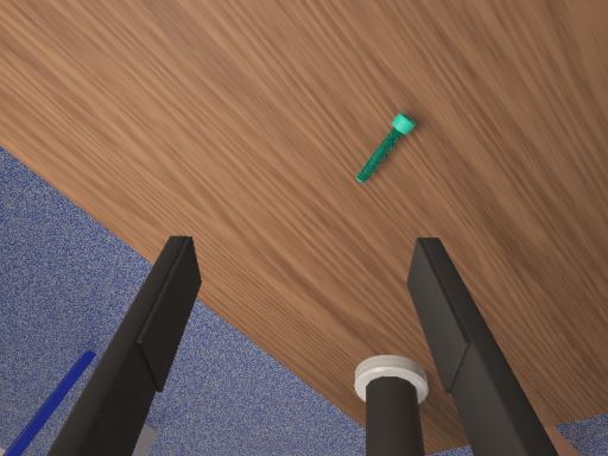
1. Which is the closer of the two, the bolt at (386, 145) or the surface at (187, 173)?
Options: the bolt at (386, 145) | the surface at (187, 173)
the bolt at (386, 145)
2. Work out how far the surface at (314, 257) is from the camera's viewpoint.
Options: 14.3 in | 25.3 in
14.3 in
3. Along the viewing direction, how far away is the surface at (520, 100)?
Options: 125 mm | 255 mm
255 mm
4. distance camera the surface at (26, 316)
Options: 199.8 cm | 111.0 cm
199.8 cm
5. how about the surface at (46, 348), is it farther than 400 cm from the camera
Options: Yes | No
No
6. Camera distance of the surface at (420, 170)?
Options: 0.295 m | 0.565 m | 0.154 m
0.295 m
